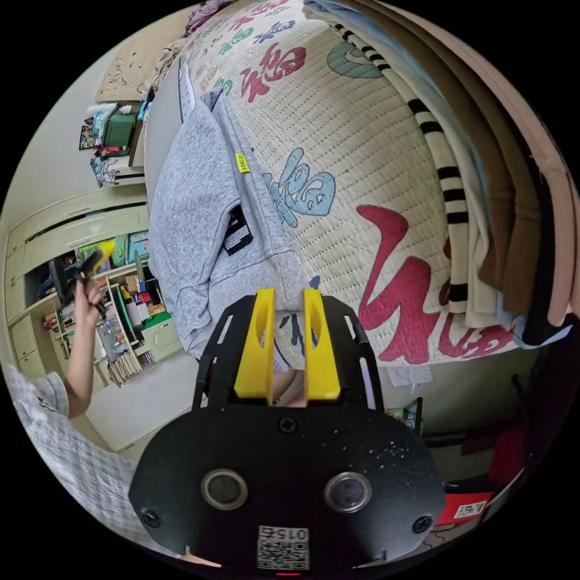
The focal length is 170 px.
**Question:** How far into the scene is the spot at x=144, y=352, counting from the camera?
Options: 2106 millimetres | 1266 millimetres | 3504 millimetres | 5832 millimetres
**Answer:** 2106 millimetres

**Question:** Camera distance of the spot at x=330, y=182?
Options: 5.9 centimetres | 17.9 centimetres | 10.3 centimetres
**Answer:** 17.9 centimetres

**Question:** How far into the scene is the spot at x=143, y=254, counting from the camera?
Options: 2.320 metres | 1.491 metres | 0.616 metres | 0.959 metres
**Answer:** 2.320 metres

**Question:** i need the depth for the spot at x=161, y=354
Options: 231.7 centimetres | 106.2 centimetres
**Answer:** 231.7 centimetres

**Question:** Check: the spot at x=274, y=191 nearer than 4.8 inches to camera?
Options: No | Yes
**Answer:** No

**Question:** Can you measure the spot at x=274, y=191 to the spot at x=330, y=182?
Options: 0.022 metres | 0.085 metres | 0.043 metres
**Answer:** 0.085 metres

